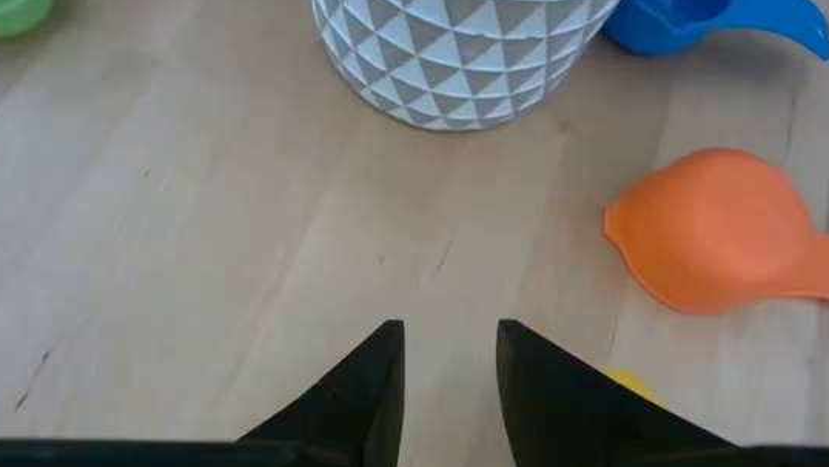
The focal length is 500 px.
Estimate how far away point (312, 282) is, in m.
0.204
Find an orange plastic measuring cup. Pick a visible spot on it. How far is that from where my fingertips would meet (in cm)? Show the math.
Where the fingertips would meet: pixel (448, 339), depth ~ 11.0 cm
Orange plastic measuring cup: pixel (708, 225), depth ~ 19.7 cm
Ahead = object depth - fingertip depth = 19.7 - 11.0 = 8.7 cm
Right of the fingertips ~ 11.2 cm
Down from the fingertips ~ -3.0 cm
Straight-line distance = sqrt(ahead**2 + right**2 + down**2) = sqrt(8.7**2 + 11.2**2 + (-3.0)**2) = 14.5 cm
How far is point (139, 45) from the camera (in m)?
0.225
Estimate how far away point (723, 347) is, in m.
0.223
